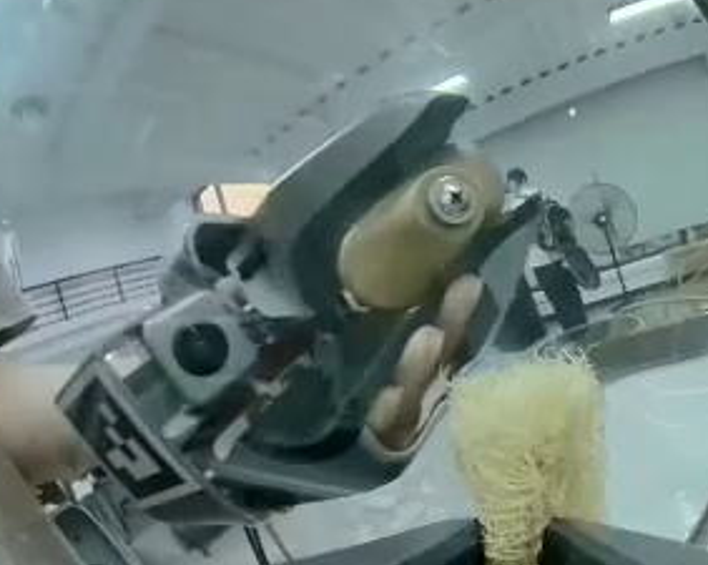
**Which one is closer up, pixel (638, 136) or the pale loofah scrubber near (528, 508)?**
pale loofah scrubber near (528, 508)

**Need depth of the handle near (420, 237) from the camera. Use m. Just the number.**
0.113

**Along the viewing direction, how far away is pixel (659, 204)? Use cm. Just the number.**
327.7

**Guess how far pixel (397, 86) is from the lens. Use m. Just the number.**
3.517

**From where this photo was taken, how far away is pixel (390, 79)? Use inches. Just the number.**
134.2

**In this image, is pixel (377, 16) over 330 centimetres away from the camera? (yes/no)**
no

